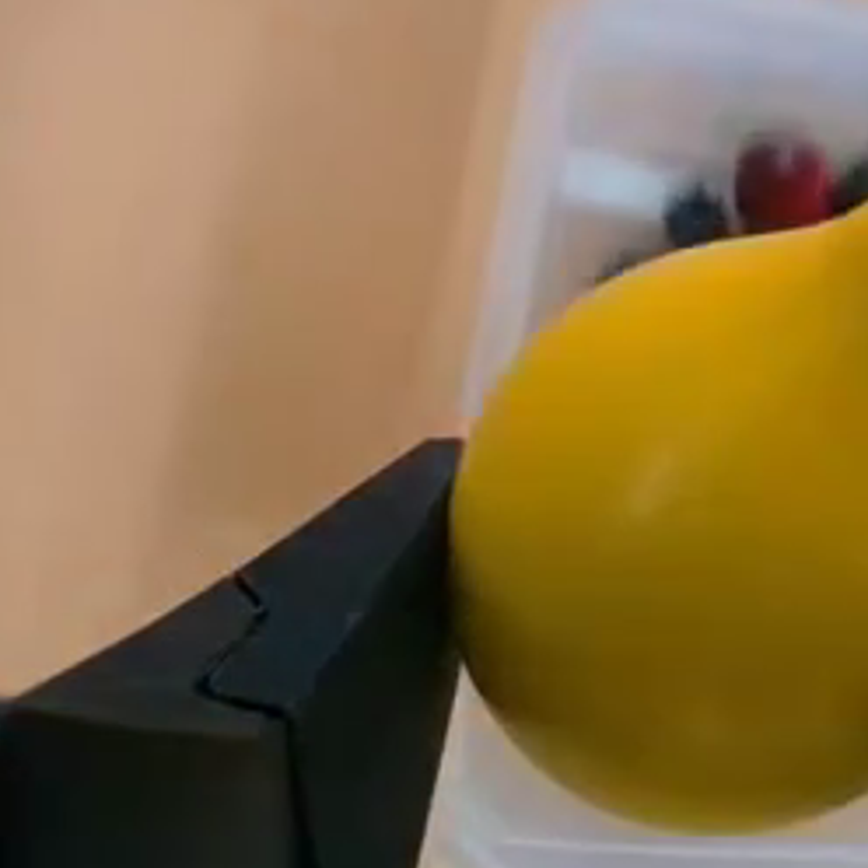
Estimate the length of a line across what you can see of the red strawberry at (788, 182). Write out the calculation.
Actual size ≈ 2.2 cm
Edge pixels: (736, 182), (831, 182)
Size in pixels = 831 - 736 = 95 px
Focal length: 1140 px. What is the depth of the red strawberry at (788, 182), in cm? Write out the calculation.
Depth = focal length * actual size / size in pixels = 1140 * 2.2 / 95 = 26.4 cm
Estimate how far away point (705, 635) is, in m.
0.076
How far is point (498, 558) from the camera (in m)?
0.083
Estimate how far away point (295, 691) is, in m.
0.063
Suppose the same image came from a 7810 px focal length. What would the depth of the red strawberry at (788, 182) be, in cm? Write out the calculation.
Depth = focal length * actual size / size in pixels = 7810 * 2.2 / 95 = 180.9 cm
